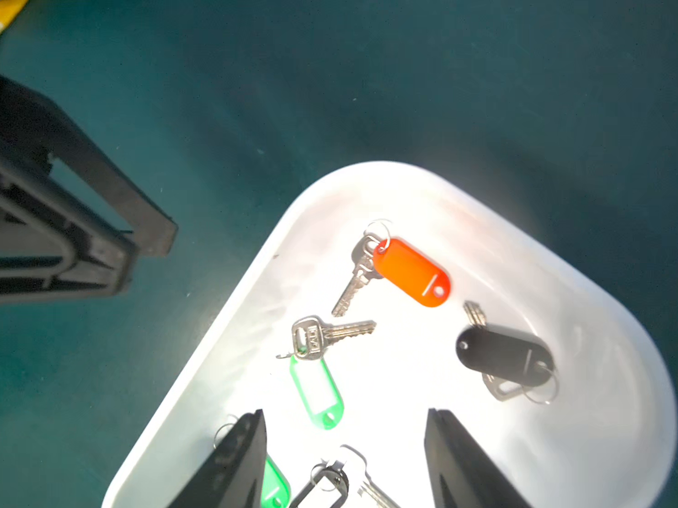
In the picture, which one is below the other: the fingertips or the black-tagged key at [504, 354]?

the fingertips

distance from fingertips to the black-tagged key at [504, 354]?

0.112 m

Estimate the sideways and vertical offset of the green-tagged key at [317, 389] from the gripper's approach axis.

0.018 m to the left, 0.062 m down

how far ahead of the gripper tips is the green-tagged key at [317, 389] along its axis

0.079 m

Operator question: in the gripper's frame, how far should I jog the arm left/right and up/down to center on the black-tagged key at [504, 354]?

0.085 m to the right, 0.025 m down

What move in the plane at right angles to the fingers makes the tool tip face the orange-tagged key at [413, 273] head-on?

0.039 m to the right, 0.005 m up

